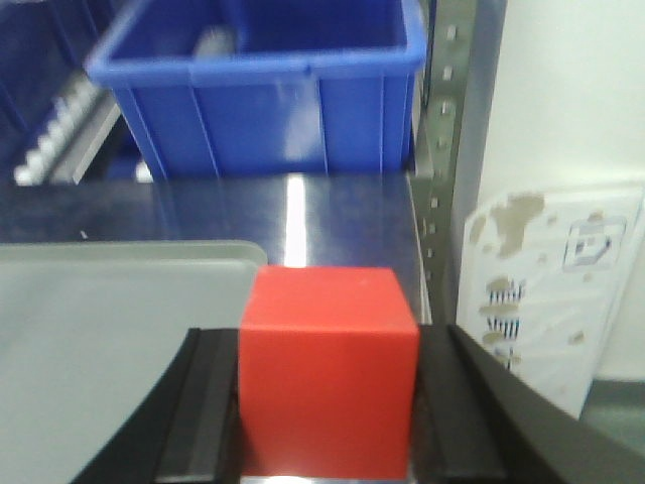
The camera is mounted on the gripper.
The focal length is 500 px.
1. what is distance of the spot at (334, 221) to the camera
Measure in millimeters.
504 mm, roughly.
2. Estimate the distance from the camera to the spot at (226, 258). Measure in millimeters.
Depth: 457 mm.
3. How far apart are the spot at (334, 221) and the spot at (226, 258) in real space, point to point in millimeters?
It comes to 116 mm.
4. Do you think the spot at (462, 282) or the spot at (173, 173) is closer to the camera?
The nearer one is the spot at (173, 173).
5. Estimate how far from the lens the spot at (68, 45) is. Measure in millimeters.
The spot at (68, 45) sits about 836 mm away.
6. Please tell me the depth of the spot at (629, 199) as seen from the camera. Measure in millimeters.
About 790 mm.
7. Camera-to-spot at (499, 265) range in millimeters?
841 mm or so.
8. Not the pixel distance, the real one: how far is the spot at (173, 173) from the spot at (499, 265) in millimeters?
Straight line: 548 mm.
